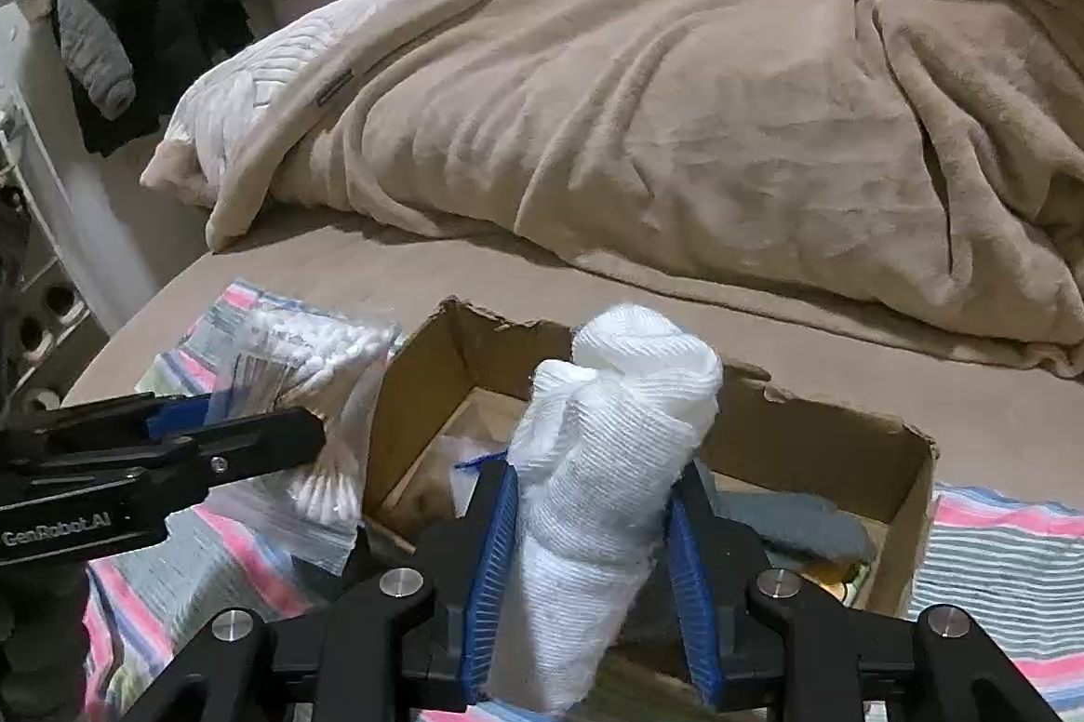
So the gripper opens to 0.7 in. Is the white cloth at 608,431 narrow enough for it?

No

Which is true of the white cloth at 608,431 compared with the cardboard box at 453,397: it is farther from the camera, or it is closer to the camera?

Closer

